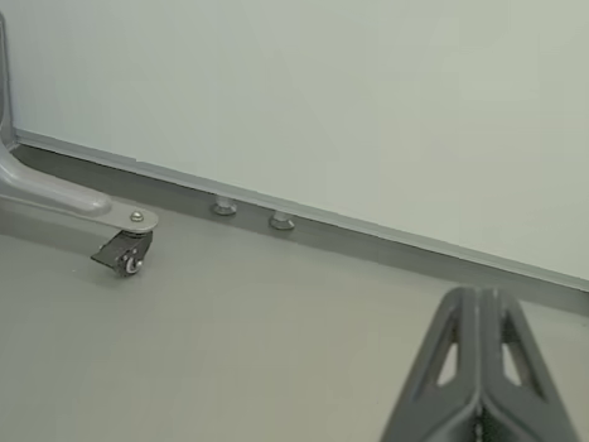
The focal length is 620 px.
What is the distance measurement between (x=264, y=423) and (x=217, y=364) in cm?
9.7

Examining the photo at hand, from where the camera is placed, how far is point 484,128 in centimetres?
79.2

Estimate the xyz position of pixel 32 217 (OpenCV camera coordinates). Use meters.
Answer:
(-0.305, -0.001, 0.847)

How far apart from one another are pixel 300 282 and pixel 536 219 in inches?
13.65

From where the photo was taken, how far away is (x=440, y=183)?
33.32 inches

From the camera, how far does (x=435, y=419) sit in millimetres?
75

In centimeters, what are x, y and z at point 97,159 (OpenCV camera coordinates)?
(-25.6, -8.1, 94.4)

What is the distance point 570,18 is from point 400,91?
225 mm

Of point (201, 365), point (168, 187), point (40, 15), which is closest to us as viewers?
point (201, 365)

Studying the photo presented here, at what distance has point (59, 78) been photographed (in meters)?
0.89

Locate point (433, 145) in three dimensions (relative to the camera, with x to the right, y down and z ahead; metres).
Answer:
(0.184, -0.102, 0.822)

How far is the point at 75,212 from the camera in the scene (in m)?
0.83

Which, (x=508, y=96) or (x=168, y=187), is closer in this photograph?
(x=508, y=96)

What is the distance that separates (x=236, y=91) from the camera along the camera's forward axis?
0.85m

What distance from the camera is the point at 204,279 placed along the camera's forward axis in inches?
34.28

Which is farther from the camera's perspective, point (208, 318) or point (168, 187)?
point (168, 187)

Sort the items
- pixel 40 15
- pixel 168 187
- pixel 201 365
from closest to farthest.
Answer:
pixel 201 365, pixel 40 15, pixel 168 187

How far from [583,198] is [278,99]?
0.43m

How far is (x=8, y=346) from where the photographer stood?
74.1 cm

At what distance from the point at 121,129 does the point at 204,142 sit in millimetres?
108

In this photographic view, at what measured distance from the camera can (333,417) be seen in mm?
701

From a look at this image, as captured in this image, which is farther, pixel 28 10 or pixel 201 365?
pixel 28 10

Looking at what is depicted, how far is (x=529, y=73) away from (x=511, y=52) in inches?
1.39
